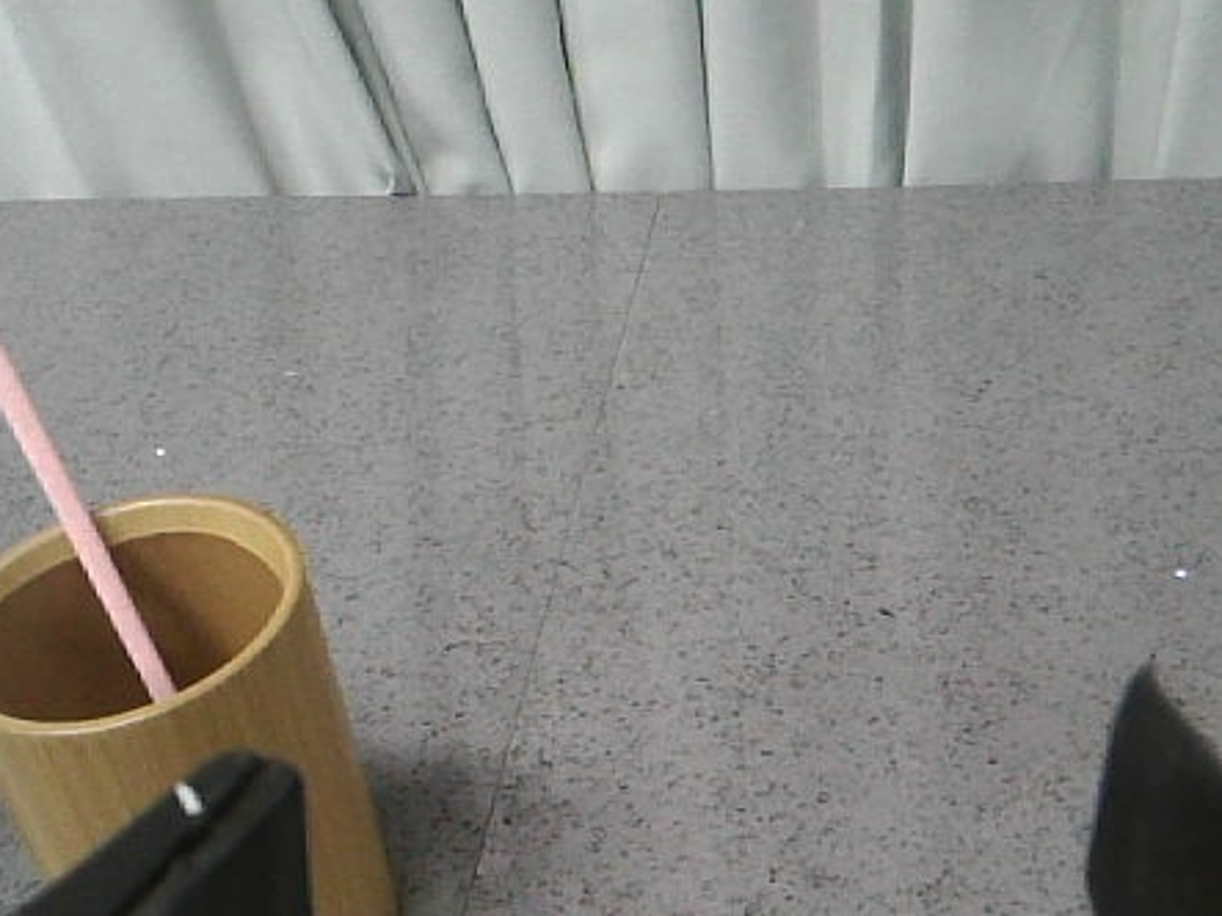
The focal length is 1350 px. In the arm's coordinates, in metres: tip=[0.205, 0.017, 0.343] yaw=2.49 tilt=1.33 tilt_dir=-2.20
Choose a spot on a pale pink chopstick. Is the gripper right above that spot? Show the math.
Pale pink chopstick: at (34, 429)
Where the gripper would land: below the picture
Offset right in the picture: about -0.163 m
Offset up in the picture: about 0.197 m
Picture right, in the arm's axes = (cos(yaw), sin(yaw)) = (cos(2.49), sin(2.49)) = (-0.795, 0.606)
Picture up, in the arm's axes = (-sin(yaw), cos(yaw)) = (-0.606, -0.795)
Move = offset right * picture right + offset up * picture up = -0.163 * (-0.795, 0.606) + 0.197 * (-0.606, -0.795) = (0.010, -0.255) m
Target = tip + move = (0.205, 0.017) + (0.010, -0.255) = (0.215, -0.238) m
Length of the move = sqrt(0.010^2 + (-0.255)^2) = 0.255 m
Lined up (within 0.02 m)? 0.255 >= 0.02, so no
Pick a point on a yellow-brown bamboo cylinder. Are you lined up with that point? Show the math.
Yellow-brown bamboo cylinder: at (164, 732)
Where the gripper would land: below the picture
Offset right in the picture: about -0.121 m
Offset up in the picture: about 0.128 m
Picture right, in the arm's axes = (cos(yaw), sin(yaw)) = (cos(2.49), sin(2.49)) = (-0.795, 0.606)
Picture up, in the arm's axes = (-sin(yaw), cos(yaw)) = (-0.606, -0.795)
Move = offset right * picture right + offset up * picture up = -0.121 * (-0.795, 0.606) + 0.128 * (-0.606, -0.795) = (0.019, -0.175) m
Target = tip + move = (0.205, 0.017) + (0.019, -0.175) = (0.224, -0.158) m
Length of the move = sqrt(0.019^2 + (-0.175)^2) = 0.176 m
Lined up (within 0.02 m)? 0.176 >= 0.02, so no
